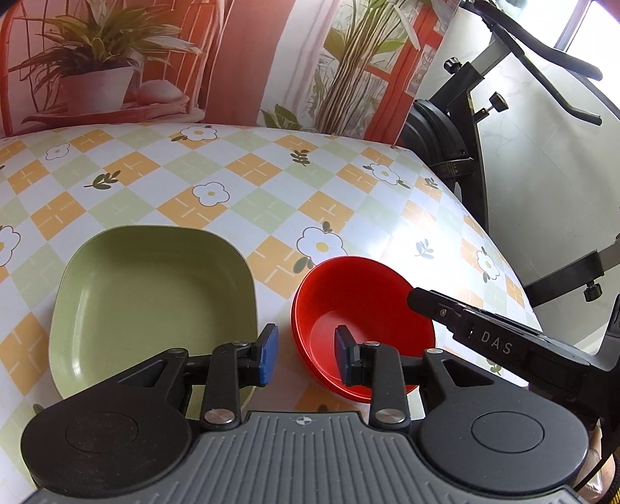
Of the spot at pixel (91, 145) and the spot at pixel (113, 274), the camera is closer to the spot at pixel (113, 274).
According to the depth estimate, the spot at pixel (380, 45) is 19.2in from the camera.
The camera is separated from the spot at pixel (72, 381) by 5.4in.
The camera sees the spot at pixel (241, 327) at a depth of 7.8in.
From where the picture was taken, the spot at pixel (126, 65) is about 13.4in away.
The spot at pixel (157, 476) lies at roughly 1.5in from the camera.
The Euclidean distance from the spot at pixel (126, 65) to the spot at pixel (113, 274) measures 16.0in.
